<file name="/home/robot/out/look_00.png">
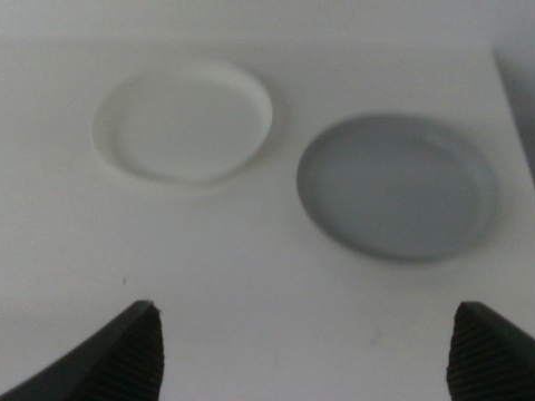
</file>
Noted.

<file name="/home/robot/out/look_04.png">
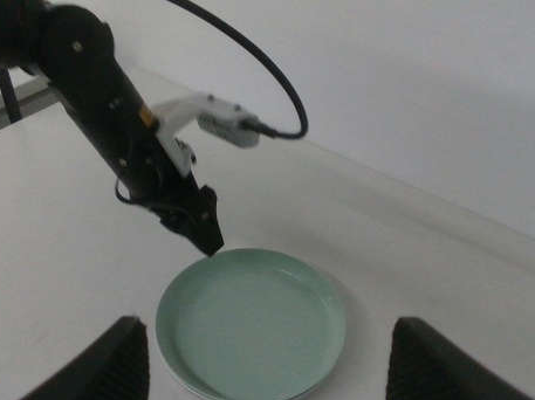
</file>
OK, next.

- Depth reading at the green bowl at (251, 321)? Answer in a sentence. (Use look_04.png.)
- The green bowl at (251, 321) appears at a camera distance of 0.543 m.
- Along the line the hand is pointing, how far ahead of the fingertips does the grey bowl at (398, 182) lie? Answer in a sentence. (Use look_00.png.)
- The grey bowl at (398, 182) lies ahead of the gripper tips, along the gripper axis, by 0.367 m.
